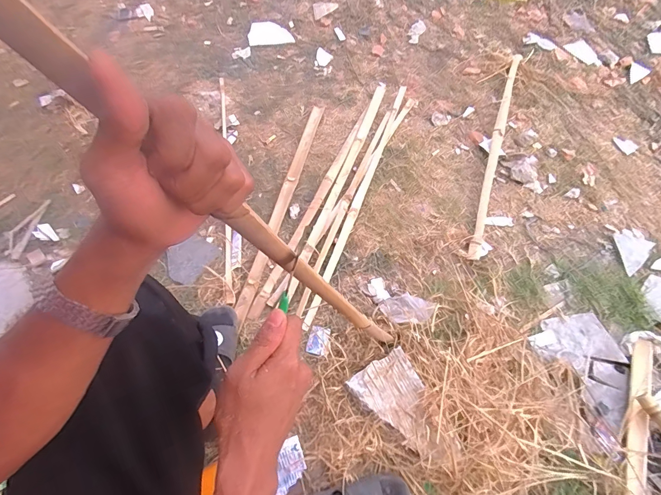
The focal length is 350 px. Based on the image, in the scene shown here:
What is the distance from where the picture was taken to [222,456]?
0.873 feet

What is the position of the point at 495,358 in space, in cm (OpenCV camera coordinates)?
(33.9, 22.8, 71.9)

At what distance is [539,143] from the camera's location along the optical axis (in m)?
1.023

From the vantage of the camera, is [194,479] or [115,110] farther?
[194,479]

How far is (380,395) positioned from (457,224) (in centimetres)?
47.0

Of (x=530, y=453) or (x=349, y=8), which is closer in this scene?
(x=530, y=453)

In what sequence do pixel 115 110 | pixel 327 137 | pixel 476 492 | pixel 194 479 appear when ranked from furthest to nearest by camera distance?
pixel 327 137
pixel 476 492
pixel 194 479
pixel 115 110

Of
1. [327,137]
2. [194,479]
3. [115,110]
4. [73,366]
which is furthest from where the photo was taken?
[327,137]

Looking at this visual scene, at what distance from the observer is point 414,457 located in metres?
0.616

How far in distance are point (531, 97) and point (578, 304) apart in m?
0.682

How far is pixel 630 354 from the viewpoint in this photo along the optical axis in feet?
2.404

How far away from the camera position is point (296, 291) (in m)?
0.828

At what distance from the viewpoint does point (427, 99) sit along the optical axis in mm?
1123

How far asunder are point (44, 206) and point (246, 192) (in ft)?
3.799

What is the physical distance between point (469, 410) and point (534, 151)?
2.495 ft

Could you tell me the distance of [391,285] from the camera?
84.5cm

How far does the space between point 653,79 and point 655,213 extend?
0.524m

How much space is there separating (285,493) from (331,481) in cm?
8.5

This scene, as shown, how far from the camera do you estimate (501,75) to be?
113.4 cm

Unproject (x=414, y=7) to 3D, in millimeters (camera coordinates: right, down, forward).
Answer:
(315, -905, 1314)

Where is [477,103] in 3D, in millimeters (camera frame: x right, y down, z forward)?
(462, -453, 1101)

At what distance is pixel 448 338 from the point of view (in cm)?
75.8

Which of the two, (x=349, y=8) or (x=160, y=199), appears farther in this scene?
(x=349, y=8)
